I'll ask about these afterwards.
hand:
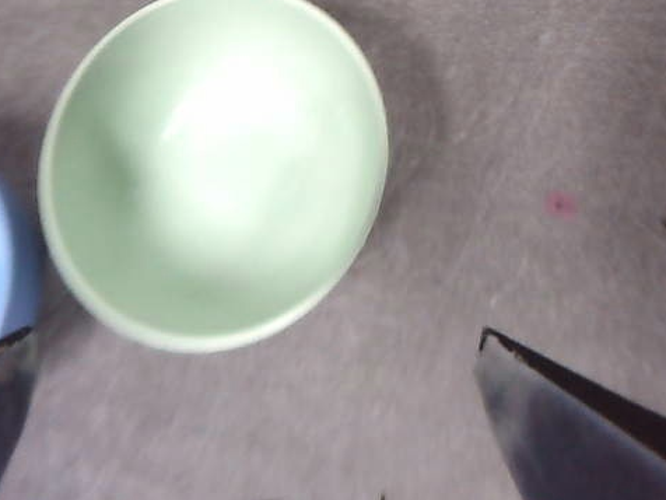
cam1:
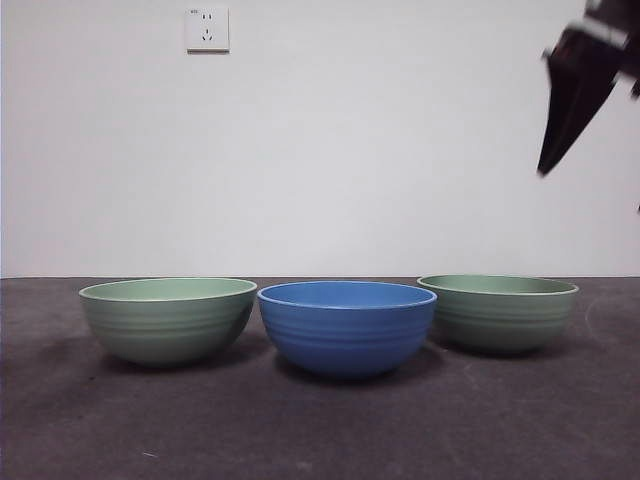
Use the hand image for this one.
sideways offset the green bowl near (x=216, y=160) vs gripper Left 0.020m
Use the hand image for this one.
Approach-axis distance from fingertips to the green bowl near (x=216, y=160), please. About 0.165m
